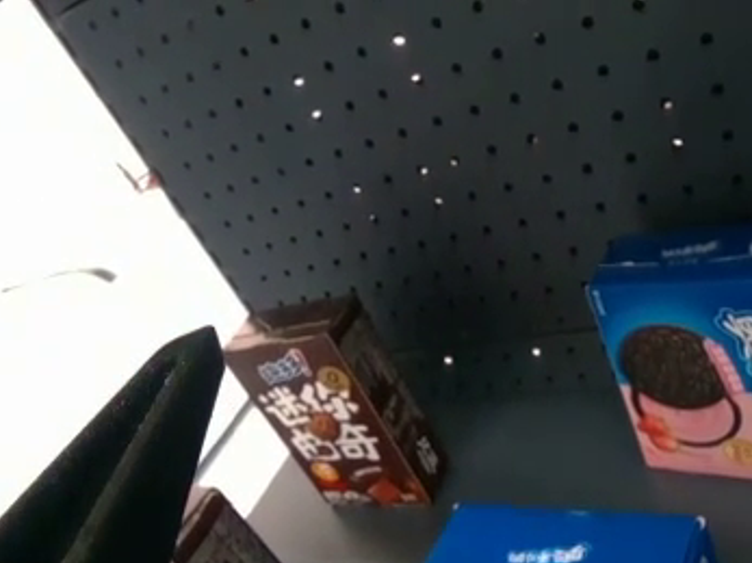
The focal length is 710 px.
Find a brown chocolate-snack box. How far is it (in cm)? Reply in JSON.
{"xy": [308, 364], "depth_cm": 43.3}
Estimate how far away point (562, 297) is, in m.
0.461
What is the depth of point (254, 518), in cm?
55.2
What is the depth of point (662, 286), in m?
0.331
